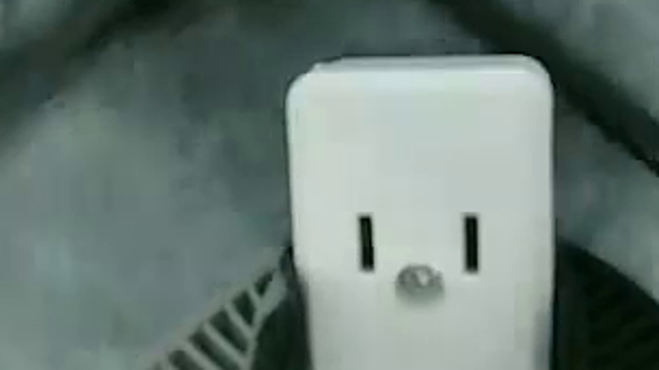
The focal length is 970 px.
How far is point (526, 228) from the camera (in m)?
0.109
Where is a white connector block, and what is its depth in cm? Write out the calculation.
Position in the image: (424, 228)
Edge pixels: (308, 295), (552, 292)
Apparent span = √((552 − 308)² + (295 − 292)²) = 244 px
Physical span ≈ 2.8 cm
Distance from the camera = focal length × physical span ÷ apparent span = 970 × 2.8 ÷ 244 = 11.1 cm
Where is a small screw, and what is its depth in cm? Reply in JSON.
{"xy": [418, 282], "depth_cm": 11.1}
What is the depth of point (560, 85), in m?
0.125
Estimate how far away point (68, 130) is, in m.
0.123
